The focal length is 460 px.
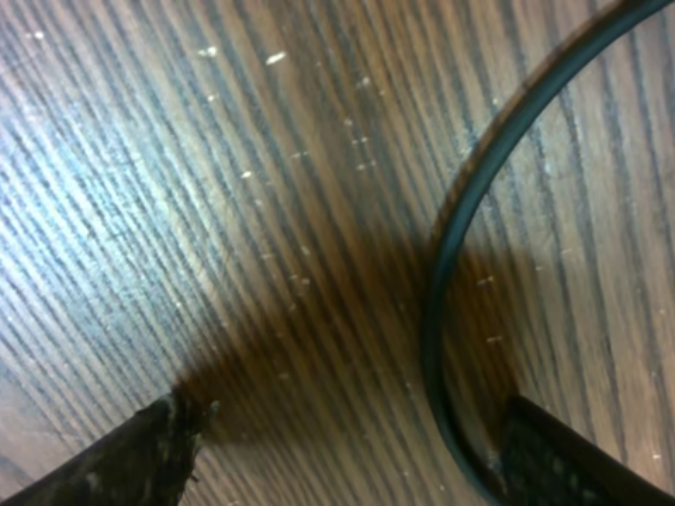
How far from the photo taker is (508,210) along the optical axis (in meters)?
0.08

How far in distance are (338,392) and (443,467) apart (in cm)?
3.1

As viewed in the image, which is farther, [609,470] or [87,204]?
[87,204]

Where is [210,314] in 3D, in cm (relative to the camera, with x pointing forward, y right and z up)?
(9.0, -2.5, -1.2)

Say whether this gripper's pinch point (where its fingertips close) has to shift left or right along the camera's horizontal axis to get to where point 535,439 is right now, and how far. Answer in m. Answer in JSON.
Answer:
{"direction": "right", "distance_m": 0.031}

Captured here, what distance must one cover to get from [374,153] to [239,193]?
0.081 ft

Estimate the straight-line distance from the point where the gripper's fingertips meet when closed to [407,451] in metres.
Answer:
0.02

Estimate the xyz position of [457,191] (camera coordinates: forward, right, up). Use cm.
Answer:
(7.9, 2.1, 1.1)

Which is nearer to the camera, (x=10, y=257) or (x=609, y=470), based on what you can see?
(x=609, y=470)

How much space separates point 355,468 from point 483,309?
0.05m

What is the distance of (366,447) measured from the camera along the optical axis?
10.0cm

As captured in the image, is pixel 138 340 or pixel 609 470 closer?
pixel 609 470

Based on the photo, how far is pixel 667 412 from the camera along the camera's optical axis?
9.4cm

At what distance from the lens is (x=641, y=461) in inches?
3.89

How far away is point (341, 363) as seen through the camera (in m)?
0.09

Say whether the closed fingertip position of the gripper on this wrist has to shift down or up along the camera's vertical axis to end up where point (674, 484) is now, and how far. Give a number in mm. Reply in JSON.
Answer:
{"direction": "down", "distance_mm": 18}

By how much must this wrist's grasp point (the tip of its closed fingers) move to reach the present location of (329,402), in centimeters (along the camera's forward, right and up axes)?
(0.1, -0.4, 0.3)

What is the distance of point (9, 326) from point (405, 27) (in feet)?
0.31

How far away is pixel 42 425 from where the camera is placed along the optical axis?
0.10 m

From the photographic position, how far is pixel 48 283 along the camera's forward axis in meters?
0.09

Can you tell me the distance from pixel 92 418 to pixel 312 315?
0.06m

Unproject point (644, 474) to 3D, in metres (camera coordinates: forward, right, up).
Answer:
(0.100, 0.069, -0.050)

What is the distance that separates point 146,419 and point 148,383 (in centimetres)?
2.0

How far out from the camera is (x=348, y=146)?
7.8cm

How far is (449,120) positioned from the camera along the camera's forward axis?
7.5 cm
